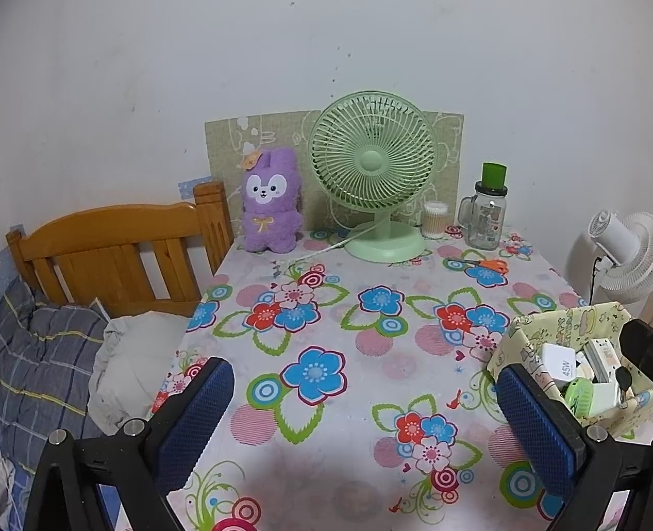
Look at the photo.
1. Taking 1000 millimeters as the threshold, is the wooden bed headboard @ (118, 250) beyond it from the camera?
no
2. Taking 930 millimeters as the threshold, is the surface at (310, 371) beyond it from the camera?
no
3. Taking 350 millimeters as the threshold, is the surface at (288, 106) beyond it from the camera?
yes
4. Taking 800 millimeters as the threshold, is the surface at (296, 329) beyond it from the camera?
no
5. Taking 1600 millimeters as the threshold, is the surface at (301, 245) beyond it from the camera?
no
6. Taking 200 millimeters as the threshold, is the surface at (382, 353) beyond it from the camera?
yes
